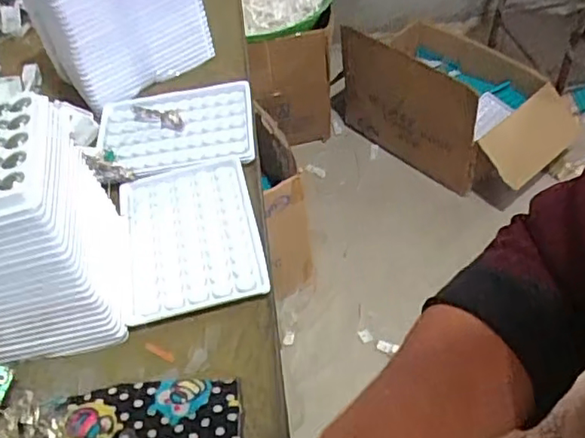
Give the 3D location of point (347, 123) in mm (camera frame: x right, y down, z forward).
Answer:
(148, -254, 1569)

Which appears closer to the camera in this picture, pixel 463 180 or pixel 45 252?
pixel 45 252

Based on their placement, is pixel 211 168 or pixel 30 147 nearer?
pixel 30 147

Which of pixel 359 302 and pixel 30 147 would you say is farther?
pixel 359 302

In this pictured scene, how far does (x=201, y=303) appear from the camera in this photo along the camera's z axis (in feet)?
1.242

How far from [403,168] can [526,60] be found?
457 millimetres

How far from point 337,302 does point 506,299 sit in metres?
0.856

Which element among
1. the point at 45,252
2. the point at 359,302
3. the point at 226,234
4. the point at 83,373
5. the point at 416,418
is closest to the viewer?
the point at 416,418

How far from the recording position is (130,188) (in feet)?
1.481

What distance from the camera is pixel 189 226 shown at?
421 millimetres

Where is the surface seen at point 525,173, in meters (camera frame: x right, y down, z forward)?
(0.516, -0.101, 1.303)

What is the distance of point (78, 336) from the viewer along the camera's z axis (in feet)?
1.189

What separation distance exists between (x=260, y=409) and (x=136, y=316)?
100 mm

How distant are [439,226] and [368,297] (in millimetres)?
238

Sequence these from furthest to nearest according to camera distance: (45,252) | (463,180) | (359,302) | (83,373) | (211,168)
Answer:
(463,180) > (359,302) > (211,168) > (83,373) > (45,252)

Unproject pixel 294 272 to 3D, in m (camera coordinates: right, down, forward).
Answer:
(0.004, 0.108, 1.182)

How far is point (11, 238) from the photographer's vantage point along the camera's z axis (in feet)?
0.987

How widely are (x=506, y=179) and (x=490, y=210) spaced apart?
0.245 feet

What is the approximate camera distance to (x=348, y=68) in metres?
1.490

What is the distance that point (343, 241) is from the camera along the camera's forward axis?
1267 millimetres

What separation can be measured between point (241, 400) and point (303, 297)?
863 mm

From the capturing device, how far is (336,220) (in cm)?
130.3

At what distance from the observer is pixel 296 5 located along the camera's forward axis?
1.359 m
